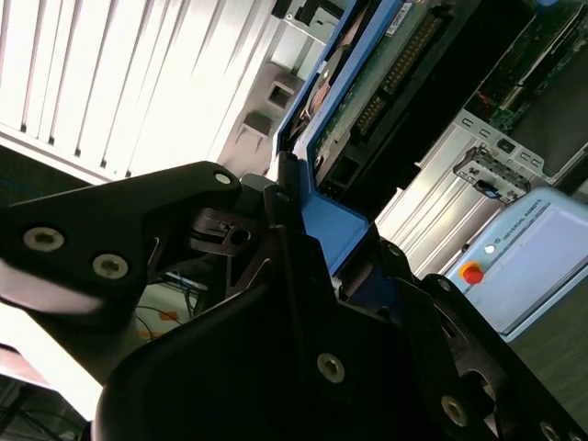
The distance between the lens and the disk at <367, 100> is 12.5 cm.
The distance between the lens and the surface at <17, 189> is 154.6 cm.
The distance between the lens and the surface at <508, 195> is 43.5 cm.
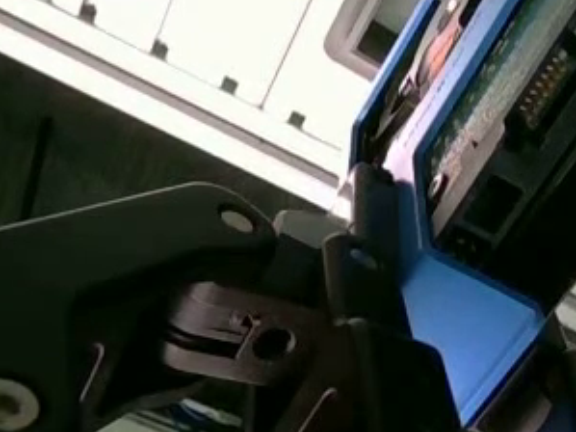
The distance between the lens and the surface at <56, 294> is 8.6 cm.
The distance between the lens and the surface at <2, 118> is 136.7 cm.
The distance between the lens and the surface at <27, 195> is 140.9 cm.
